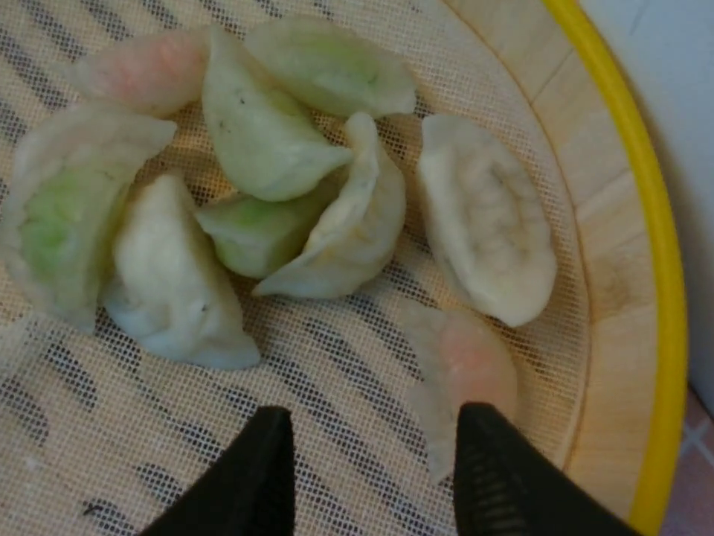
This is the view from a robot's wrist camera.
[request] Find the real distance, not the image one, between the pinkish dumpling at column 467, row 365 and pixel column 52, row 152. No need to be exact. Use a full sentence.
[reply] The 3D distance between the pinkish dumpling at column 467, row 365 and pixel column 52, row 152 comes to 13 cm.
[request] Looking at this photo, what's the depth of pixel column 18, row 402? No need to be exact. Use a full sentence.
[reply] Pixel column 18, row 402 lies at roughly 17 cm from the camera.
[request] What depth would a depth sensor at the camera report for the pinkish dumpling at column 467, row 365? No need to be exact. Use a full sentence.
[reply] The depth of the pinkish dumpling at column 467, row 365 is 19 cm.
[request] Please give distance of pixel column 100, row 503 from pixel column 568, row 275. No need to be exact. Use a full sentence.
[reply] A straight line from pixel column 100, row 503 to pixel column 568, row 275 would be 14 cm long.
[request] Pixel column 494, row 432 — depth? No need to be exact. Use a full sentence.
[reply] Looking through the camera, pixel column 494, row 432 is about 11 cm away.
